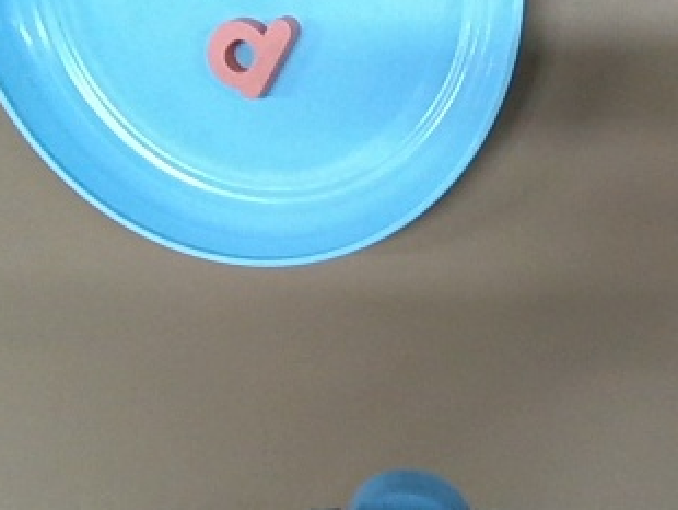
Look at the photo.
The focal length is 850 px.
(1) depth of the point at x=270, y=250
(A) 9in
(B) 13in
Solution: (B)
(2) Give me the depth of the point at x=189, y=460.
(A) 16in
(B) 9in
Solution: (A)
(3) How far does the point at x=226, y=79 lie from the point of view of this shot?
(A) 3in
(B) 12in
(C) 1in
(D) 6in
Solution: (B)
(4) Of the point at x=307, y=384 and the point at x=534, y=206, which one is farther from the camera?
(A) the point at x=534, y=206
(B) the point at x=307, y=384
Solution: (B)
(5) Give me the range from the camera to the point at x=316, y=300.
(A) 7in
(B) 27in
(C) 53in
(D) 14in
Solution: (D)
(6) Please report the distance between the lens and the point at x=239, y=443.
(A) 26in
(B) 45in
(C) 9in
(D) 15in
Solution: (D)
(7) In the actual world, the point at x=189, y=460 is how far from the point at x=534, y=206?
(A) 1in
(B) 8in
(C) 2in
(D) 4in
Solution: (B)
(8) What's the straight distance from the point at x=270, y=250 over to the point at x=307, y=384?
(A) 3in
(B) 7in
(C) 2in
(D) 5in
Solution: (A)
